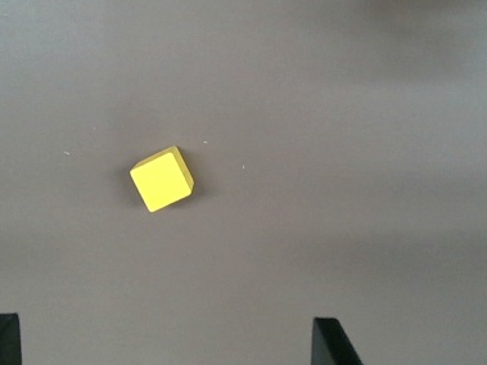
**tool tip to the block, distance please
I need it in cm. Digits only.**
35

